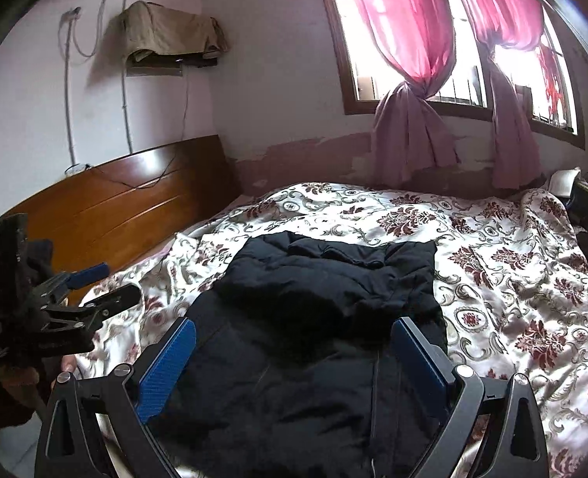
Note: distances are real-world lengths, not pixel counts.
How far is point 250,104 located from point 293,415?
1.65m

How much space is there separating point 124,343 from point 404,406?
0.63 meters

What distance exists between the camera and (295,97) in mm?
1295

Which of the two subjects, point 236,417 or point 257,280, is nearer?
point 236,417

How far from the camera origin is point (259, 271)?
1.799 ft

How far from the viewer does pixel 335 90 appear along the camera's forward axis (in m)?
1.19

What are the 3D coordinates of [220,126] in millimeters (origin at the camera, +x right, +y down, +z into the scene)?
(-527, -826, 1557)

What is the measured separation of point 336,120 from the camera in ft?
4.16

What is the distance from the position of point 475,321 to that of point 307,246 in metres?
0.45

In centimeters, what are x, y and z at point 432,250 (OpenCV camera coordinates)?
(33.2, 2.4, 50.5)

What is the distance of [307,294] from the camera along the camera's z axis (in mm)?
434

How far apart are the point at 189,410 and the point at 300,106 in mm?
1508

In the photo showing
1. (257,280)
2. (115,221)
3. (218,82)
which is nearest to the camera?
(257,280)

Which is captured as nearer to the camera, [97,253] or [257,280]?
[257,280]

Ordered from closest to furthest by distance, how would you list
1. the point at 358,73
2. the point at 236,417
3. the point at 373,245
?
the point at 236,417 < the point at 373,245 < the point at 358,73

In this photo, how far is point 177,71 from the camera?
45.57 inches

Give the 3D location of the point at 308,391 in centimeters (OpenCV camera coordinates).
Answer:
(2.2, 22.3, 30.0)

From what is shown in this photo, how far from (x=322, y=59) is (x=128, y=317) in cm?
156.8

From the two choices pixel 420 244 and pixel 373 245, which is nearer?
pixel 420 244

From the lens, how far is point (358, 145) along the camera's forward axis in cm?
127.6

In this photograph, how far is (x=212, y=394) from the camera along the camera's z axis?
12.16 inches

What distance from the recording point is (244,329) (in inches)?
17.15

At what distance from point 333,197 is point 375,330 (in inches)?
32.14
